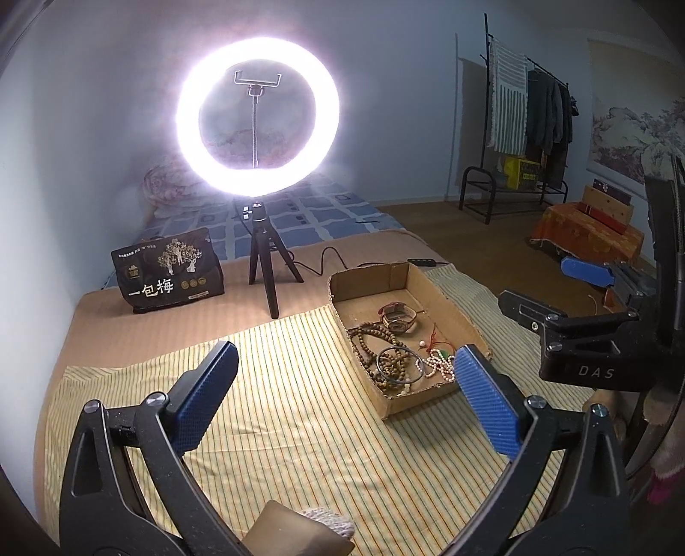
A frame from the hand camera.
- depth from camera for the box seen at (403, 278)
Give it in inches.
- approx. 20.2 in
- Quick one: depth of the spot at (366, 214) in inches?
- approx. 37.8 in
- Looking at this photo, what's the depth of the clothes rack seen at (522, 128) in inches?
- approx. 62.3 in
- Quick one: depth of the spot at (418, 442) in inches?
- approx. 10.4 in
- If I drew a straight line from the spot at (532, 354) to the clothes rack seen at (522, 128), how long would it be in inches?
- approx. 84.2 in
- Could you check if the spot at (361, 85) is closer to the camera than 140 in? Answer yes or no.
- yes
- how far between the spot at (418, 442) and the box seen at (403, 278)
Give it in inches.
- approx. 12.5 in
